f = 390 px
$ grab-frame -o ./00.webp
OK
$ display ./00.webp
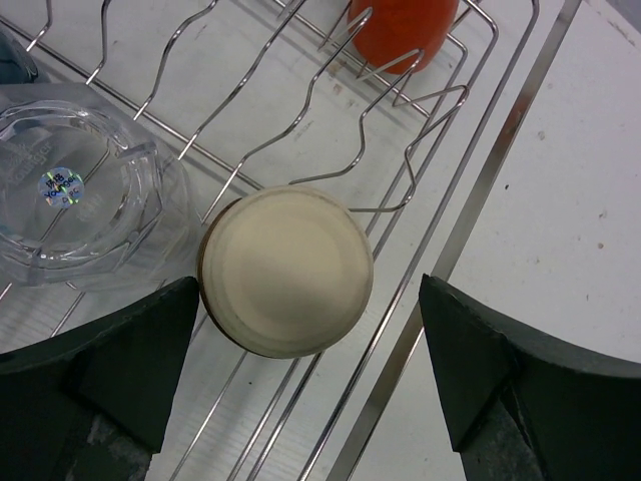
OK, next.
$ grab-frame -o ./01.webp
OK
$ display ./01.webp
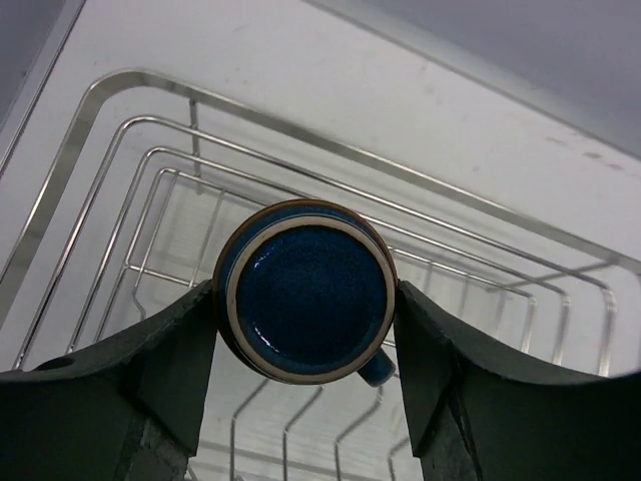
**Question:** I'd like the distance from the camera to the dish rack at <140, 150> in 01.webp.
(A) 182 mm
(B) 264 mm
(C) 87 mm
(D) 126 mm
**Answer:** B

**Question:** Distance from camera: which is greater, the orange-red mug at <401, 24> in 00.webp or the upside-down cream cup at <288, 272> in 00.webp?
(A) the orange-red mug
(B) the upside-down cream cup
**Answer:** A

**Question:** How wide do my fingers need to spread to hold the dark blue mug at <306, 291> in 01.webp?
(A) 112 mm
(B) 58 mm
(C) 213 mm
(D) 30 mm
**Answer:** B

